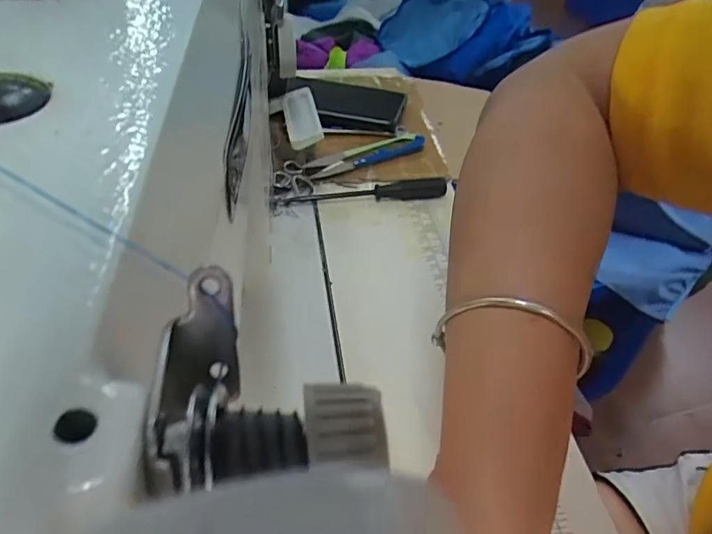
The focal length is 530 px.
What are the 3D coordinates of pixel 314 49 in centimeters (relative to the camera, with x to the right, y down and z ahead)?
(-7.2, -38.2, 92.0)

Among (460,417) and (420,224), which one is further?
(420,224)

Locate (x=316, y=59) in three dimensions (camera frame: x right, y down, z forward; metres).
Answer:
(-0.069, -0.366, 0.926)

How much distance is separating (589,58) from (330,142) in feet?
0.940

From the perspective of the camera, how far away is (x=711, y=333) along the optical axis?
1226mm

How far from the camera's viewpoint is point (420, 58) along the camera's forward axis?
108.9cm

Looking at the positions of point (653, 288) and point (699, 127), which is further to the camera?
point (653, 288)

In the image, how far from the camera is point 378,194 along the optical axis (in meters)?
0.440

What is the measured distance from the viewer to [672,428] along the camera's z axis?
1.250 metres

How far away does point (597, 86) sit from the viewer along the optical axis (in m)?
0.236

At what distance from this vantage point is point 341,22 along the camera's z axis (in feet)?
3.241

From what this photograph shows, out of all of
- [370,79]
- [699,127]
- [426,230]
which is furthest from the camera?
[370,79]

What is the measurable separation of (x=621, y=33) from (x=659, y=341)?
46.50 inches

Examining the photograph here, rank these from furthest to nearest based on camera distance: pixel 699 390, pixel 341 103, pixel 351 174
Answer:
1. pixel 699 390
2. pixel 341 103
3. pixel 351 174

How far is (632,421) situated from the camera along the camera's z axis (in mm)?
1251

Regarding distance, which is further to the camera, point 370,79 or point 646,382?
point 646,382

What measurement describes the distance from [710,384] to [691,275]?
66.9cm

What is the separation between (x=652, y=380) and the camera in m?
1.257

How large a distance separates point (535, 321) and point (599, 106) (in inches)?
4.29

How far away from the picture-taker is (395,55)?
0.942 meters

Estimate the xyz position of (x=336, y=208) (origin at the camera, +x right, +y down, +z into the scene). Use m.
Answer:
(-0.016, -0.049, 0.435)

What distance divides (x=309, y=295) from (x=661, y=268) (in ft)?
1.912

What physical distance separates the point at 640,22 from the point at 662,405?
1.248m
